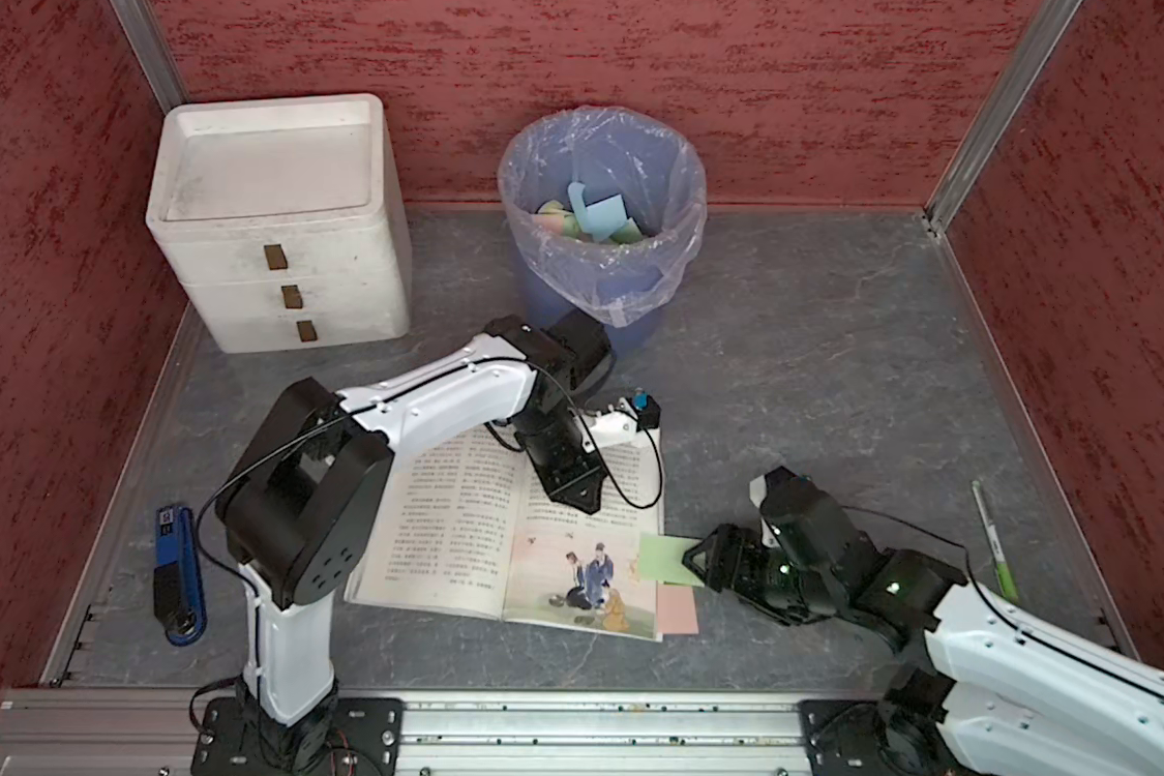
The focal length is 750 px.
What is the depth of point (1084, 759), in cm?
54.2
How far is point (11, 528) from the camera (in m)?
0.779
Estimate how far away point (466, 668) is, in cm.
80.2
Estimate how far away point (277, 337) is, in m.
1.022
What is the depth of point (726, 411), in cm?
100.2
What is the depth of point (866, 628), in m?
0.609
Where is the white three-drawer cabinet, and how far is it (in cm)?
(285, 216), 87.9 cm
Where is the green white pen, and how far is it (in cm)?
(1001, 567), 86.4 cm
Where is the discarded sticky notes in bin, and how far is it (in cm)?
(602, 217), 103.1 cm
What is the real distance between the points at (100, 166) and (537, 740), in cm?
84.1
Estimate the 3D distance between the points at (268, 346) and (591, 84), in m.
0.586
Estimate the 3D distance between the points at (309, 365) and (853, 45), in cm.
86.9
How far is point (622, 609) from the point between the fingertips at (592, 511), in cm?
10.8
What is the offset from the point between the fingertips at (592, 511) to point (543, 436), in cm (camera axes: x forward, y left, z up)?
-9.5, 5.4, 10.5
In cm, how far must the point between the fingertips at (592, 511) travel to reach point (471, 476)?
15.5
